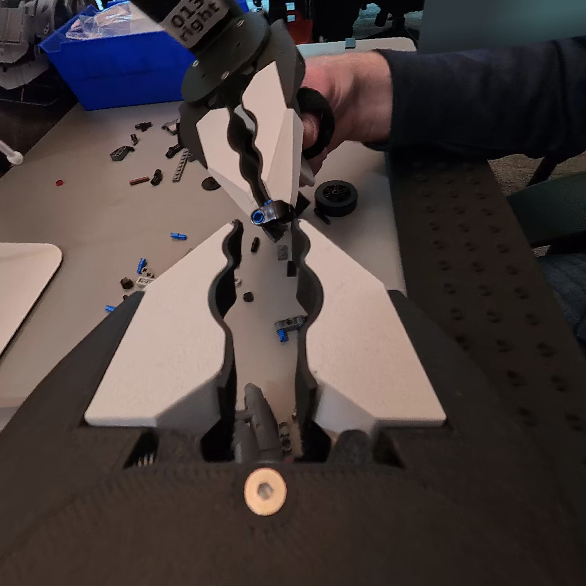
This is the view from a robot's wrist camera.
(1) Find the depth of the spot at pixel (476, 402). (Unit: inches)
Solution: 3 in
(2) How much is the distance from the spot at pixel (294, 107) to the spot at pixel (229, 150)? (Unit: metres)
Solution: 0.04 m
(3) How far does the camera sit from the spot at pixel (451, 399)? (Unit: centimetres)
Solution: 7 cm
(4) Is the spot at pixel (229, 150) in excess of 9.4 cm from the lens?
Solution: yes
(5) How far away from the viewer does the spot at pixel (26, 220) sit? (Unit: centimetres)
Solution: 36 cm
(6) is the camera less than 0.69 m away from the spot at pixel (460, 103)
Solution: yes
